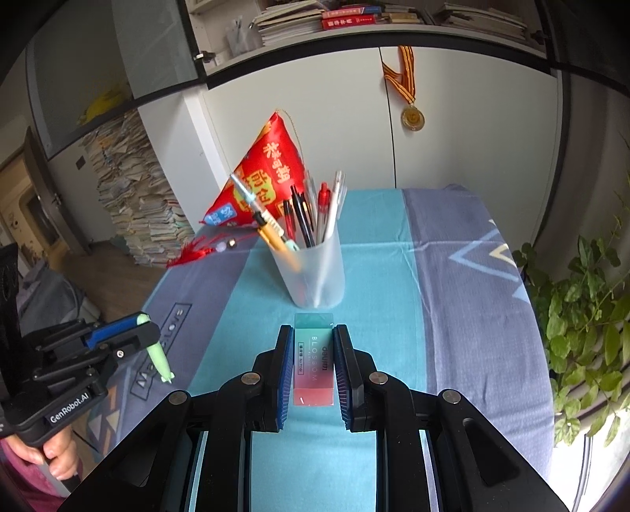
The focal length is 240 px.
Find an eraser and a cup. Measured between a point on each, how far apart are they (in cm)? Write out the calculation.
Eraser: pixel (314, 372), depth ≈ 11.2 cm
Cup: pixel (311, 272), depth ≈ 23.9 cm
Offset in the image plane ≈ 4.7 cm
Depth offset = 23.9 − 11.2 = 12.7 cm
Distance = √(offset in the image plane² + depth offset²) = √(4.7² + 12.7²) = 13.5 cm
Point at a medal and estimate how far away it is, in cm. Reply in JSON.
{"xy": [412, 118], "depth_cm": 47.9}
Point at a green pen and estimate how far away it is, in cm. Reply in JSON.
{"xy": [156, 353], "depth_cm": 15.8}
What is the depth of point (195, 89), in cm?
52.3
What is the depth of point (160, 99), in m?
0.505
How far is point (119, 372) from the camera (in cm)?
25.3
